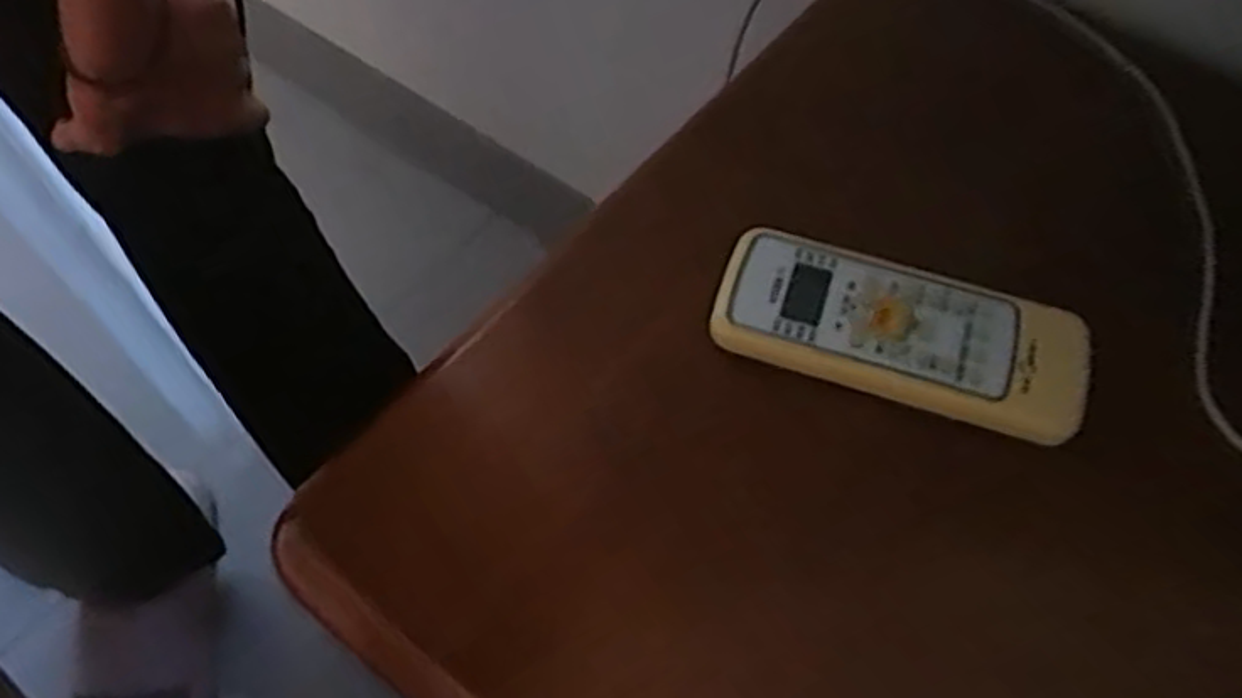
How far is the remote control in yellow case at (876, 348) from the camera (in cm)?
34.9
